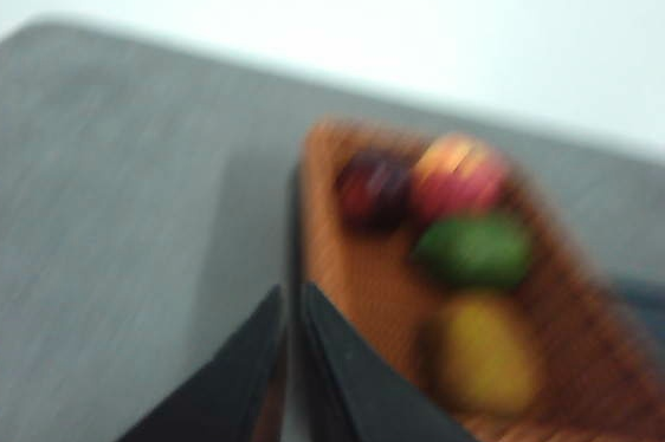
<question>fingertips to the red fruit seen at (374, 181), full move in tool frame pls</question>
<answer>Right by 58 millimetres / down by 78 millimetres / forward by 271 millimetres</answer>
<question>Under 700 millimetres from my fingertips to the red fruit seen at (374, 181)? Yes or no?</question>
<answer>Yes</answer>
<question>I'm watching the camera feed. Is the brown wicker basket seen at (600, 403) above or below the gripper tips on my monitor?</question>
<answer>Below</answer>
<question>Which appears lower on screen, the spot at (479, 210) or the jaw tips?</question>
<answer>The jaw tips</answer>
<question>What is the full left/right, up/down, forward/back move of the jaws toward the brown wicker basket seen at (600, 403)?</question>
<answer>Right by 168 millimetres / down by 155 millimetres / forward by 131 millimetres</answer>
